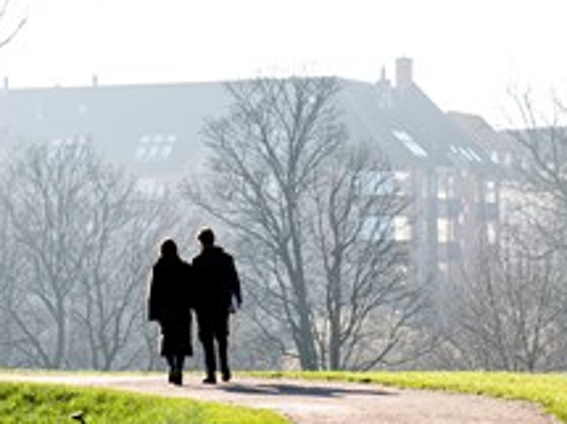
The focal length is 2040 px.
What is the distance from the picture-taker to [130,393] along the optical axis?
24806 millimetres

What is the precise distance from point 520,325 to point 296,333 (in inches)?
376

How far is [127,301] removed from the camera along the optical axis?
247 ft

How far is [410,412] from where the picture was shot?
22028 millimetres

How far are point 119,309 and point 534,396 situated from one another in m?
51.2

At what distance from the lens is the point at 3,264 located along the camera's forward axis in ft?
256

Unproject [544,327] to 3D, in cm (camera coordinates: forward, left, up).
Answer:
(7760, -989, -440)

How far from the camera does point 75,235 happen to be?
259ft

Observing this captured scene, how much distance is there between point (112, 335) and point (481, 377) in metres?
50.0

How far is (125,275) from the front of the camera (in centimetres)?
7907

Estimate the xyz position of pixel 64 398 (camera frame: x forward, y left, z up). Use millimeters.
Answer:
(25634, 2762, -2362)

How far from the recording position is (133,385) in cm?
2721

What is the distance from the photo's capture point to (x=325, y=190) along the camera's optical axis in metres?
77.7

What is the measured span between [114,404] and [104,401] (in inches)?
14.7

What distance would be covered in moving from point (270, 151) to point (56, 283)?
34.9 ft

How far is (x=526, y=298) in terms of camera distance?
76.6m

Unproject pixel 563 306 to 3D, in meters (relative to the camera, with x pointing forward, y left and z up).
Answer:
(74.89, -10.21, -3.48)

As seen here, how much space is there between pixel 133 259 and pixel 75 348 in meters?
4.19
